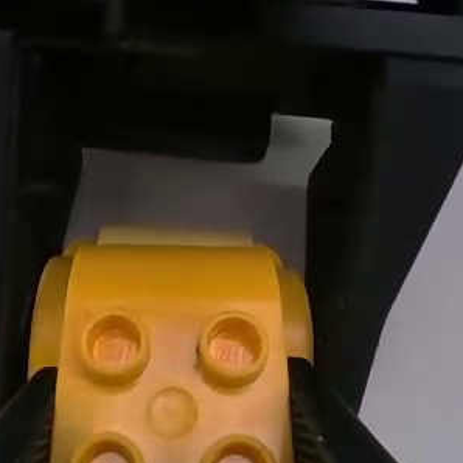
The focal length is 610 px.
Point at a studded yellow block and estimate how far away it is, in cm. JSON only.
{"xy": [171, 339], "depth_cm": 8.9}
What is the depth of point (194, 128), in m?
0.158
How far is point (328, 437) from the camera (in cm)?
6.8
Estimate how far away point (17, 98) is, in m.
0.110
